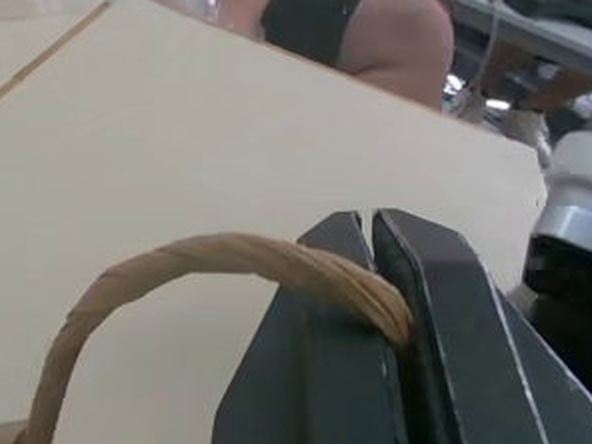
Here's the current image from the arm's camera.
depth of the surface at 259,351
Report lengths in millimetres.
77
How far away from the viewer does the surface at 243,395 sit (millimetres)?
74
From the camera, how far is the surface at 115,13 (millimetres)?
690
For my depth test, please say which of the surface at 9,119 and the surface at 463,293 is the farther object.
surface at 9,119
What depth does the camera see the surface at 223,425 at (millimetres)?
74
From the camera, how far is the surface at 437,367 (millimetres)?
64
